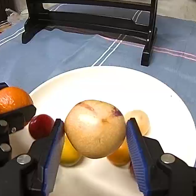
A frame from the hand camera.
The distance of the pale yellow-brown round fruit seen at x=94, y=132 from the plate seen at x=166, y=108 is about 190 millimetres.
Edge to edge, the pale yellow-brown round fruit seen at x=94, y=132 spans 37 millimetres.
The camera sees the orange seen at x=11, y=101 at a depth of 166 millimetres.
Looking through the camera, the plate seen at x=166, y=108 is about 264 millimetres away.
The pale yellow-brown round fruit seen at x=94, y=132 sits 106 millimetres from the camera.
